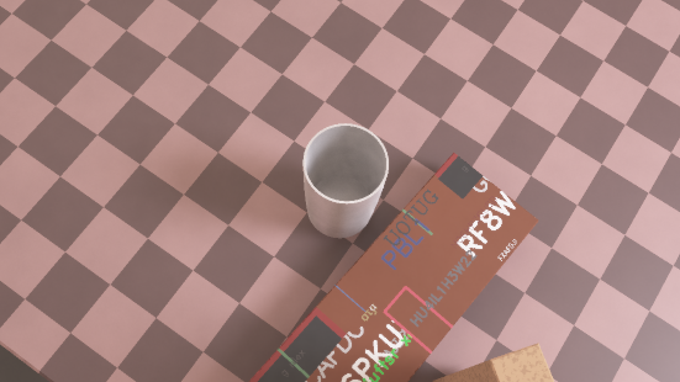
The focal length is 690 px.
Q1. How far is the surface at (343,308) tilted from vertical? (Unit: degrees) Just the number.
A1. 90

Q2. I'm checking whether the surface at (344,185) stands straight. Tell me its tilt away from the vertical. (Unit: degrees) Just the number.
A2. 90

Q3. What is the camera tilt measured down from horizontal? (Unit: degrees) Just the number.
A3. 71

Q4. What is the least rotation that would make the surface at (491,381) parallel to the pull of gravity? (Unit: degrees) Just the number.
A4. 1

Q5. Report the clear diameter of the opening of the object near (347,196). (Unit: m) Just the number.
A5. 0.048

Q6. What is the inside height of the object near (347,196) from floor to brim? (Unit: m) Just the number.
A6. 0.080

